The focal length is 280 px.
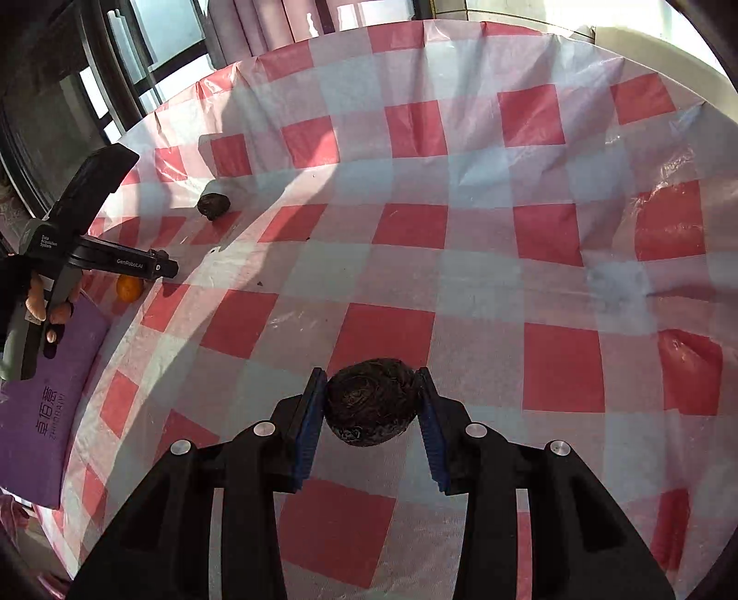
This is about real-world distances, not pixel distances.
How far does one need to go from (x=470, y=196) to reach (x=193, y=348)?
0.864 feet

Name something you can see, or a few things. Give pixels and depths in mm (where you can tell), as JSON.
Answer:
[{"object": "orange fruit", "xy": [129, 289], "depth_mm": 232}, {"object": "purple box", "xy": [32, 424]}, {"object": "dark fruit", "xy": [213, 205], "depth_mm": 278}, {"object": "red-and-white checked plastic cloth", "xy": [461, 240], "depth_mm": 203}]

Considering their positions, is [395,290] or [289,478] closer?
[289,478]

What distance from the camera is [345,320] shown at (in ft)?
0.595

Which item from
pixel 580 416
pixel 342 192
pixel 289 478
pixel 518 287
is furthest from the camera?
pixel 342 192

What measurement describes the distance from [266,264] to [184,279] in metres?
0.103

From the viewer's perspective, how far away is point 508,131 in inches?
7.30

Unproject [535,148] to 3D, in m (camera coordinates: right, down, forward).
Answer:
(0.137, -0.131, 0.180)

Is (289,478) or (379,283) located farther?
(379,283)

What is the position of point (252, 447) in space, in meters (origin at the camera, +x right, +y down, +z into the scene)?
(-0.033, 0.039, 0.068)

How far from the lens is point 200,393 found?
0.168 metres

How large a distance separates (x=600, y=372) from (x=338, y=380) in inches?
6.01

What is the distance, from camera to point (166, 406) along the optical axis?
6.51 inches

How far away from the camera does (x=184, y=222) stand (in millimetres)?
319

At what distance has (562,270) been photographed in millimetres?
172

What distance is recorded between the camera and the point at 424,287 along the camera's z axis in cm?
18.5

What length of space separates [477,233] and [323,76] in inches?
7.98

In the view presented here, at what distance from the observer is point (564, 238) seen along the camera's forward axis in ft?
0.594
